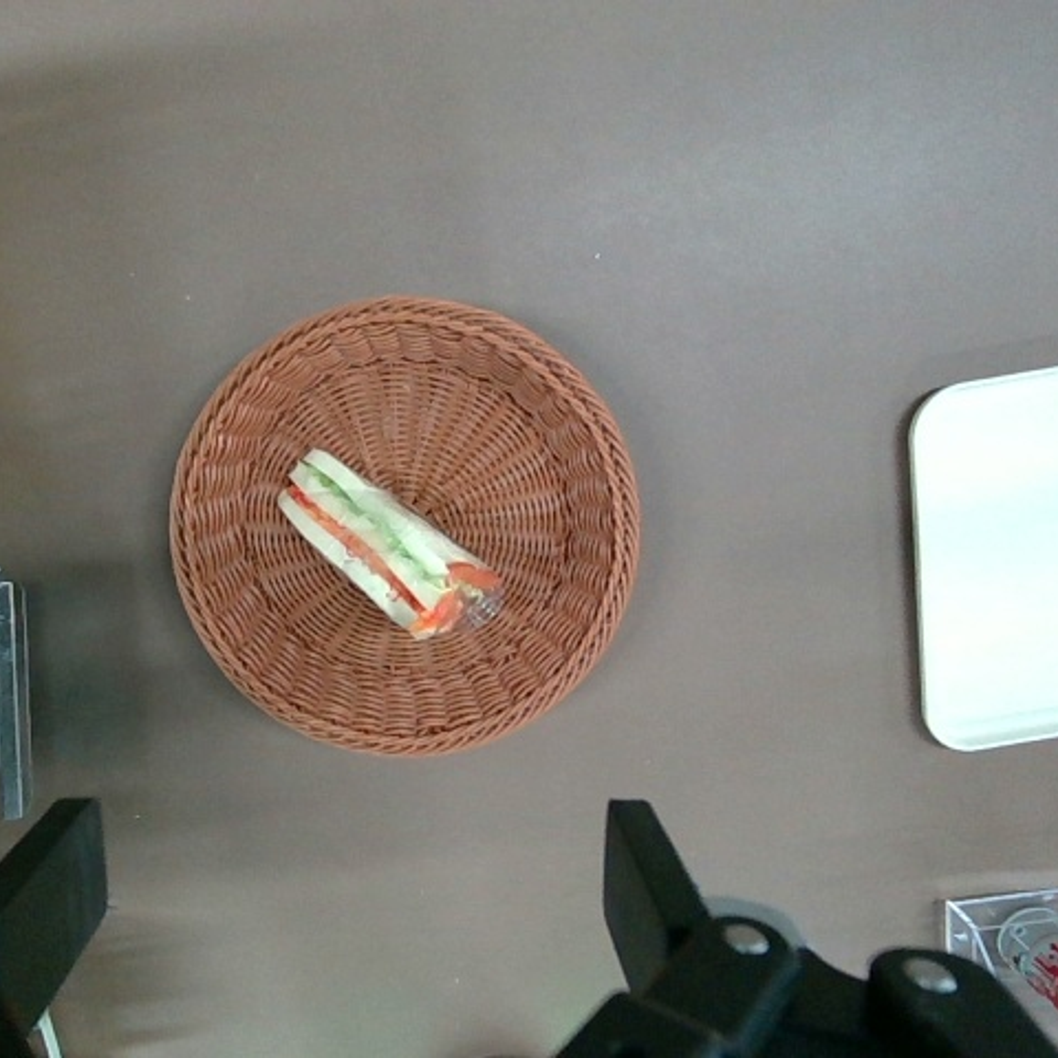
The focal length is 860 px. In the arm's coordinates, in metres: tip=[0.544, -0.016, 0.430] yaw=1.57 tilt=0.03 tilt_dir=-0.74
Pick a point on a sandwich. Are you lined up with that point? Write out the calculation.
Sandwich: pixel (386, 543)
Where the gripper would land: (410, 523)
Error right in the picture: about -0.013 m
Error up in the picture: about -0.010 m
Picture right, in the arm's axes = (cos(yaw), sin(yaw)) = (cos(1.57), sin(1.57)) = (0.001, 1.000)
Picture up, in the arm's axes = (-sin(yaw), cos(yaw)) = (-1.000, 0.001)
Move = error right * picture right + error up * picture up = -0.013 * (0.001, 1.000) + (-0.010) * (-1.000, 0.001) = (0.010, -0.013) m
Target = tip + move = (0.544, -0.016) + (0.010, -0.013) = (0.554, -0.029) m
Distance to move = sqrt(0.010^2 + (-0.013)^2) = 0.016 m
Lined up (within 0.02 m)? 0.016 < 0.02, so yes
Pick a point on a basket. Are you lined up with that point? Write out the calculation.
Basket: pixel (552, 417)
Where the gripper would land: (410, 523)
Error right in the picture: about 0.089 m
Error up in the picture: about 0.057 m
Picture right, in the arm's axes = (cos(yaw), sin(yaw)) = (cos(1.57), sin(1.57)) = (0.001, 1.000)
Picture up, in the arm's axes = (-sin(yaw), cos(yaw)) = (-1.000, 0.001)
Move = error right * picture right + error up * picture up = 0.089 * (0.001, 1.000) + 0.057 * (-1.000, 0.001) = (-0.057, 0.089) m
Target = tip + move = (0.544, -0.016) + (-0.057, 0.089) = (0.487, 0.073) m
Distance to move = sqrt((-0.057)^2 + 0.089^2) = 0.106 m
Lined up (within 0.02 m)? 0.106 >= 0.02, so no
